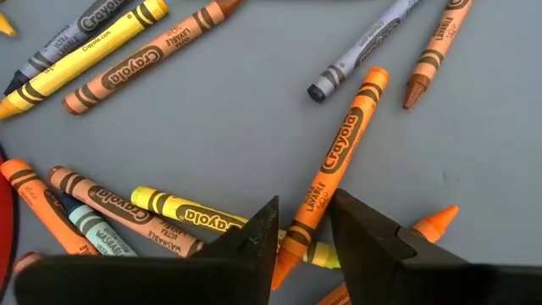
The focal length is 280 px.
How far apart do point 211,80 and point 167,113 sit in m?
0.024

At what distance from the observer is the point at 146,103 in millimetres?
120

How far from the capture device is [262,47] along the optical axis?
4.72 inches

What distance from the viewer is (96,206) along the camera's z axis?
0.358 feet

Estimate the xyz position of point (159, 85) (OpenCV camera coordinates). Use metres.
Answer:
(-0.050, -0.031, 0.121)

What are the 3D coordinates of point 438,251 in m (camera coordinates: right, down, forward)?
(0.037, 0.022, 0.061)

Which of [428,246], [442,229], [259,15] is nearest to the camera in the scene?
[428,246]

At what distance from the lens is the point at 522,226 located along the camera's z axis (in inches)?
4.04

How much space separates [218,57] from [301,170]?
62 millimetres

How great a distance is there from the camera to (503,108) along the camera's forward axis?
0.109 meters

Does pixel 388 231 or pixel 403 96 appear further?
pixel 403 96

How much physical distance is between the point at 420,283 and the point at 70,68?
5.85 inches

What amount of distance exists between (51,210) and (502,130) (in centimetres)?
18.4

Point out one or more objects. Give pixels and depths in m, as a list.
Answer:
- orange crayon (334, 168): 0.100 m

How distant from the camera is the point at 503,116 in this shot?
10.9cm

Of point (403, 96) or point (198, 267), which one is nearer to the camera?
point (198, 267)

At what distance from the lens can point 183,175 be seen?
0.374ft

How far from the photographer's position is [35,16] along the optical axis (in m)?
0.130
